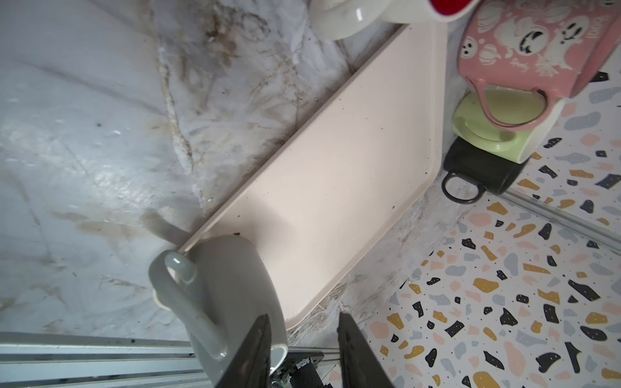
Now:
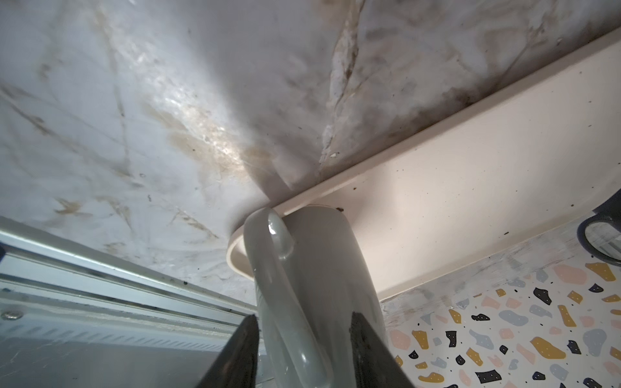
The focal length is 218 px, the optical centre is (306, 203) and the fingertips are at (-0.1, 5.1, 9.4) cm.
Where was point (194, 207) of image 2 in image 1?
[115, 270]
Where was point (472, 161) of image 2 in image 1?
[316, 171]
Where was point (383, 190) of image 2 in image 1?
[263, 210]
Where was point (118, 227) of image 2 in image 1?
[53, 306]
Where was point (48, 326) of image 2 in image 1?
out of view
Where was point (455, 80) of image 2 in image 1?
[266, 135]
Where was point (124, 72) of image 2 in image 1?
[34, 199]
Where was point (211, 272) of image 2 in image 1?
[152, 321]
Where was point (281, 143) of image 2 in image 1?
[164, 205]
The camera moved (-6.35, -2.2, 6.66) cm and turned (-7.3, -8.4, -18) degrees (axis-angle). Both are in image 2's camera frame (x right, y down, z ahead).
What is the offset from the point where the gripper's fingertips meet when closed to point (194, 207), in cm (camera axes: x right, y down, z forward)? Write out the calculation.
Same point in image 1: (115, 270)
Lens distortion: small
With the camera's turn undone = (115, 270) rotated by (7.3, 8.4, 18) degrees = (161, 186)
Parallax in x = 161 - 194 = -33 px
Pixels from centre = 161 - 306 = -145 px
Depth = (focal length * move right - pixels from centre * move ahead) / parallax = (218 * (-6.35) - (-145) * 6.66) / (-33) = (-1384.3 - (-965.7)) / (-33) = -418.6 / (-33) = 12.7 cm
Right of the camera = (x - centre x) * depth / focal length = (194 - 306) * 12.7 / 218 = -6.5 cm
Down from the camera = (y - centre y) * depth / focal length = (207 - 203) * 12.7 / 218 = 0.2 cm
Offset = (right, down, depth) - fingertips = (-6.5, 0.2, 12.7) - (-0.1, 5.1, 9.4) = (-6.4, -4.9, 3.3) cm
If I closed now, would that point be between the fingertips? no
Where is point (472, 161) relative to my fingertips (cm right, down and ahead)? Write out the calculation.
Same point in image 1: (316, 171)
Lens distortion: small
With the camera's turn undone = (316, 171) rotated by (7.3, 8.4, 18) degrees = (363, 151)
Parallax in x = 363 - 472 = -109 px
Pixels from centre = 363 - 306 = 57 px
Depth = (focal length * move right - pixels from centre * move ahead) / parallax = (218 * (-6.35) - 57 * 6.66) / (-109) = (-1384.3 - 379.62) / (-109) = -1763.92 / (-109) = 16.2 cm
Right of the camera ~ 12.4 cm
Down from the camera ~ -2.9 cm
Offset = (right, down, depth) - fingertips = (12.4, -2.9, 16.2) - (-0.1, 5.1, 9.4) = (12.5, -8.0, 6.8) cm
If I closed now, would that point be between the fingertips? no
